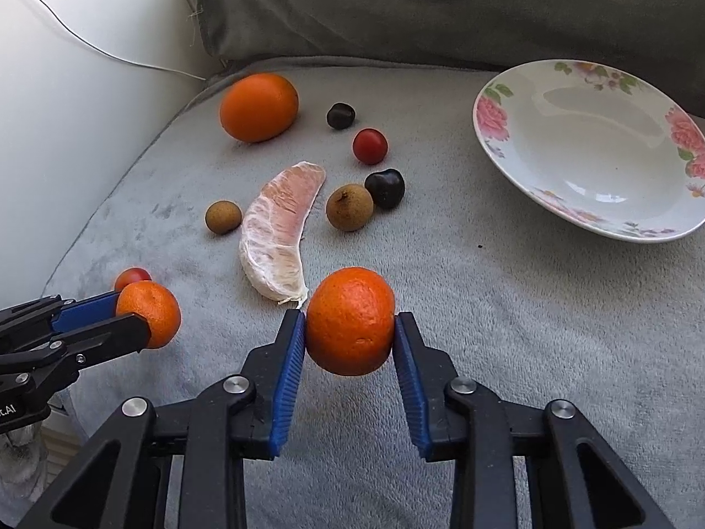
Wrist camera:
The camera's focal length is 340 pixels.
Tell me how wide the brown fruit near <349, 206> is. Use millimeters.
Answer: 29 millimeters, roughly.
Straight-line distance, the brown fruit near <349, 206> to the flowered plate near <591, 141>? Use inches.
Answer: About 7.0 inches apart.
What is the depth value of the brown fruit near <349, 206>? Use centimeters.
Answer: 19.4 centimeters from the camera.
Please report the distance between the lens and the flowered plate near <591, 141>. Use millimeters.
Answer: It's about 186 millimeters away.
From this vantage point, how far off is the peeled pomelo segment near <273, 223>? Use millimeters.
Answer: Roughly 212 millimeters.
